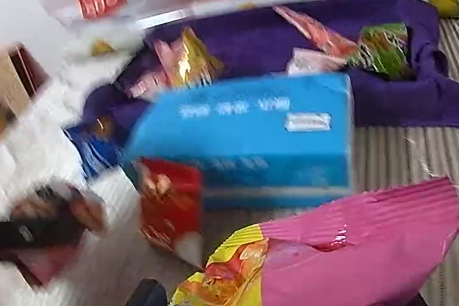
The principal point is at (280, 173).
Determine the vector, in centimetres, from the camera's origin to the blue tissue pack, with components along x right, y down, z forward.
(-0.4, -2.7, 22.4)
Report the vector from the camera to the red snack packet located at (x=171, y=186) as three numbers in centimetres, with axes x right, y down, z forward.
(-6.3, -0.1, 22.3)
